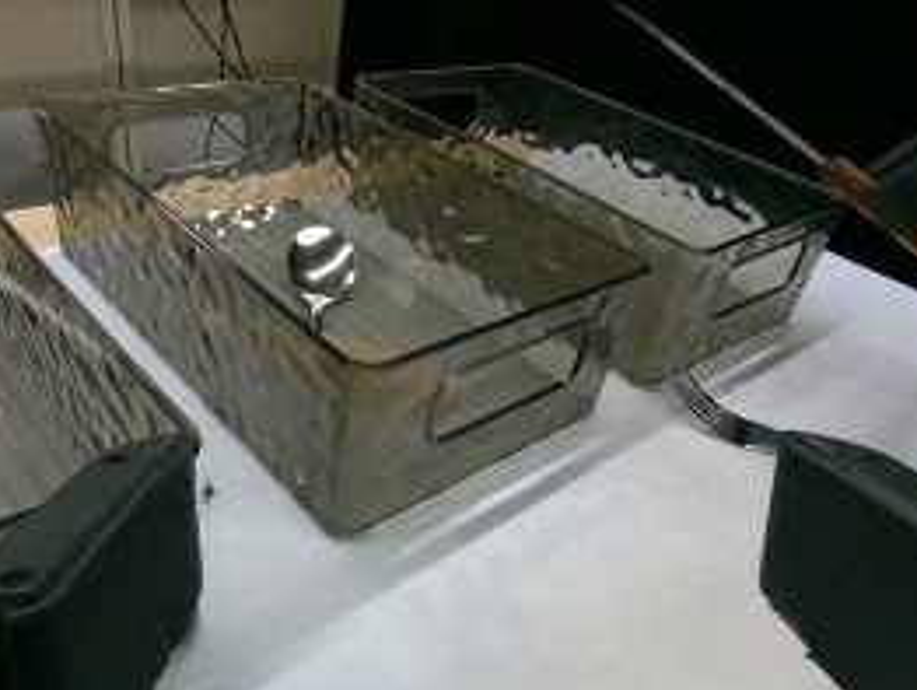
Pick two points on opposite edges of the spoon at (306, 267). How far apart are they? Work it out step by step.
Actual size ≈ 3.4 cm
Opposite edges: (287, 254), (342, 292)
Apparent size = √((342 - 287)² + (292 - 254)²) = 67 px
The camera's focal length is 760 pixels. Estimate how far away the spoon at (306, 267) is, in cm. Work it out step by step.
Depth = focal length · actual size / apparent size = 760 · 3.4 / 67 = 38.6 cm
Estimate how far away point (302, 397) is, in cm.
25.1
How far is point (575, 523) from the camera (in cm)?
29.5
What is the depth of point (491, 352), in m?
0.260
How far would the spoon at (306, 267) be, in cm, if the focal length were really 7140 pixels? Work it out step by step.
Depth = focal length · actual size / apparent size = 7140 · 3.4 / 67 = 362.3 cm
